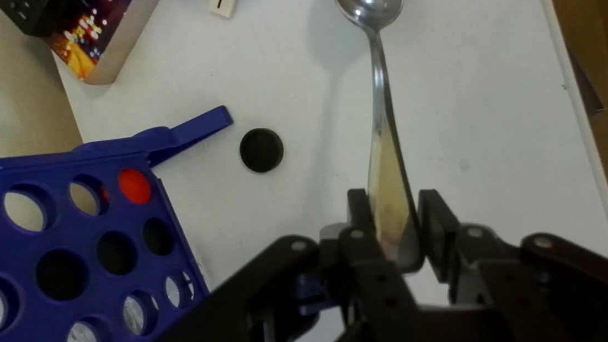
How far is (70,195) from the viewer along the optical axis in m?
0.21

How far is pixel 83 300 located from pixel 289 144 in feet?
0.52

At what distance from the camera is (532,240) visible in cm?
12.0

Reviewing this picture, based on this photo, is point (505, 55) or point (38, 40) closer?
point (505, 55)

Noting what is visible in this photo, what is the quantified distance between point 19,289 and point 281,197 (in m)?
0.17

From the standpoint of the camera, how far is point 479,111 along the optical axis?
0.24 metres

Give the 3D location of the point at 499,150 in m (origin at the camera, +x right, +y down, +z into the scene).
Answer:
(0.119, -0.012, 0.241)

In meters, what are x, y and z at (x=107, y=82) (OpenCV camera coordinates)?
(-0.160, -0.073, 0.338)

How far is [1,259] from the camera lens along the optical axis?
0.17 m

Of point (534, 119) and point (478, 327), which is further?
point (534, 119)

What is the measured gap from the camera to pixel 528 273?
0.10m

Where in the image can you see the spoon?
[380,92]

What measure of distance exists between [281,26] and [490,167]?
16.8cm

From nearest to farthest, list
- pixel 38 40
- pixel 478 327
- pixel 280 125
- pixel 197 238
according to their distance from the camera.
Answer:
pixel 478 327
pixel 280 125
pixel 197 238
pixel 38 40

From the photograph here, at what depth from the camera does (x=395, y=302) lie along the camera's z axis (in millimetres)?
89

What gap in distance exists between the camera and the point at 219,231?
323 millimetres

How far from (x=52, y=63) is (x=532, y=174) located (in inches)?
15.86

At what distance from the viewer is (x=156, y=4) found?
12.27 inches
